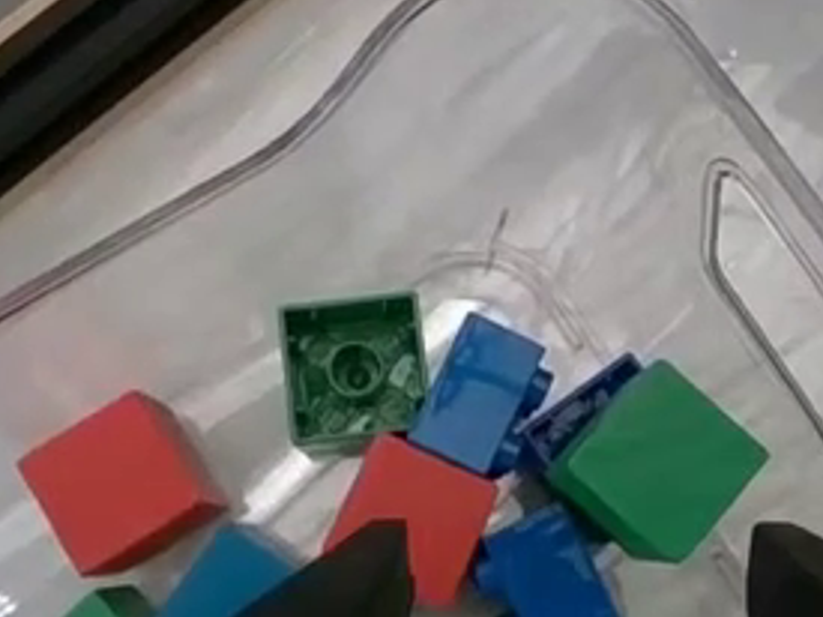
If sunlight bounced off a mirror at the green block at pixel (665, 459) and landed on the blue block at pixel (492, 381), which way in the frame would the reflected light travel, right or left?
left
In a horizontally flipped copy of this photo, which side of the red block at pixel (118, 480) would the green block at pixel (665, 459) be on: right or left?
left
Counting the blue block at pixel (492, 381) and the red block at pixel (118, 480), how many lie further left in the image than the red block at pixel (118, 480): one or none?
none
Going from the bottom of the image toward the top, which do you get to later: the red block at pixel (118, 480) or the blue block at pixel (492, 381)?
the blue block
